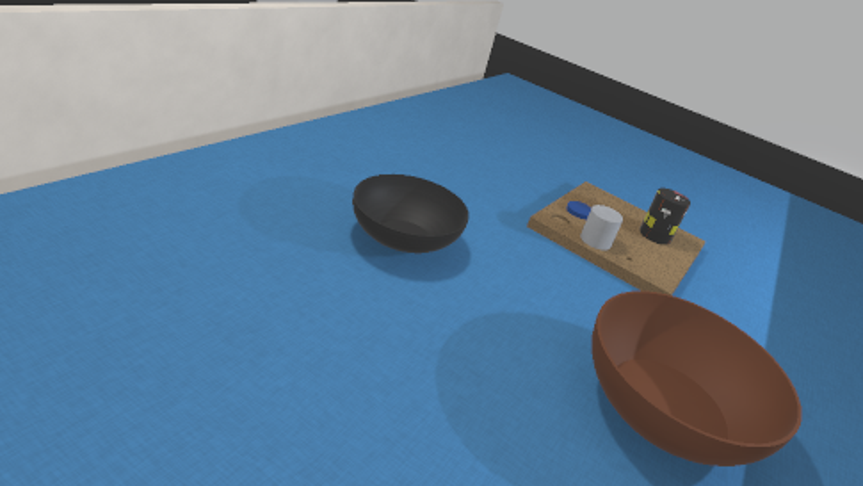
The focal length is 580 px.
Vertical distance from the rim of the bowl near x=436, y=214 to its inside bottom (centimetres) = 4.1
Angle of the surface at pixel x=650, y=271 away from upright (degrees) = 89
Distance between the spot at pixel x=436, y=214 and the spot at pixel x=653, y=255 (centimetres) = 27.4
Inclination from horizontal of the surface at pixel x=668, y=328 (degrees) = 61
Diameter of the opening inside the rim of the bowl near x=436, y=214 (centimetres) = 12.0
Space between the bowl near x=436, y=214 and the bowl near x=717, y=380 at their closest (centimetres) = 15.9
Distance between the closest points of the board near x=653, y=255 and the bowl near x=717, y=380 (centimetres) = 8.7
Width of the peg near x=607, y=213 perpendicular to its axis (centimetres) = 3.9
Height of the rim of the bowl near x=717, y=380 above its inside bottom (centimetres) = 5.5
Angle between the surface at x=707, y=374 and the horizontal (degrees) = 44
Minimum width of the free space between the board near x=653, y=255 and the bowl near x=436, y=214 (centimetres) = 11.2
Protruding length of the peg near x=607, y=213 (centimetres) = 3.9
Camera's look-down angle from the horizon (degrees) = 32
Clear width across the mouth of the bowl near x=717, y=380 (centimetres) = 16.4
